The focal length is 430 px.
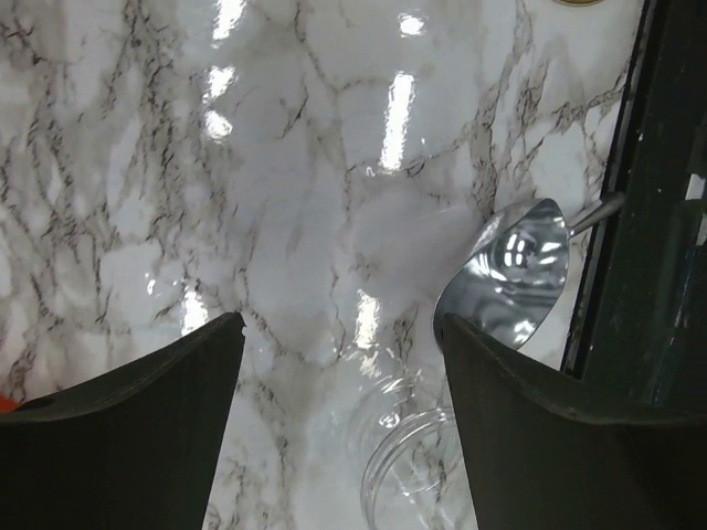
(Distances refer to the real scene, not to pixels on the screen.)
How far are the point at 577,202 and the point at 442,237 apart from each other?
9.1 centimetres

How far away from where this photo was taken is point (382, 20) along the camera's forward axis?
224mm

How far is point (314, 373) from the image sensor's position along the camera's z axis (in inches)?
9.60

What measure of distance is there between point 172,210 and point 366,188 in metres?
0.100

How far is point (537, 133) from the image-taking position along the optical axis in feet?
0.829

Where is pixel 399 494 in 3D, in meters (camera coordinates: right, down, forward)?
(0.027, 0.139, 0.267)

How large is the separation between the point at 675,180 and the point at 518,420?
11.00 inches

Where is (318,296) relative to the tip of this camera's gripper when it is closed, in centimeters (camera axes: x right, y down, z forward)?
(-1.4, -0.4, 8.9)

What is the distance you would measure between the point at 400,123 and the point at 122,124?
13.9 centimetres

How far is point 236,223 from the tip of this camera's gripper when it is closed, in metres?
0.102

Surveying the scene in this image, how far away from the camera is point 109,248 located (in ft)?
0.694

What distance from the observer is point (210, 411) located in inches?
4.76

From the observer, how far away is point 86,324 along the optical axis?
0.702 ft

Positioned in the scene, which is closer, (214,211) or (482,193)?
(214,211)

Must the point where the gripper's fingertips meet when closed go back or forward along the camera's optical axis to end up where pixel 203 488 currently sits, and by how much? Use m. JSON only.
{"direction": "back", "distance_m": 0.032}

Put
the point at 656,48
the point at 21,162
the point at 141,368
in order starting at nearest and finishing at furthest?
the point at 141,368, the point at 21,162, the point at 656,48

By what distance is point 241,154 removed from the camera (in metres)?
0.219

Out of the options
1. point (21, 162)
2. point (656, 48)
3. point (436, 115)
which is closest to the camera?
point (21, 162)

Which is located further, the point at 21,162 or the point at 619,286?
the point at 619,286

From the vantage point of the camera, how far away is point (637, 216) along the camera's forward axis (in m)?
0.277

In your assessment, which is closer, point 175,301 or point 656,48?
point 175,301

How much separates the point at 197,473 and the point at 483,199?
0.204 meters

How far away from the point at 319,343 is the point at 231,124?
0.409 feet

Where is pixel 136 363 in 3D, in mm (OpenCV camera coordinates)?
(-50, 21, 98)

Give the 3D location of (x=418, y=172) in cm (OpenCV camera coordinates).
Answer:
(3.4, -5.4, 24.0)

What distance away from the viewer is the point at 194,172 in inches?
8.47

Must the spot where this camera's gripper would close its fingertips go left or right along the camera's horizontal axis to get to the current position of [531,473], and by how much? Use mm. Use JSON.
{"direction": "right", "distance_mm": 37}
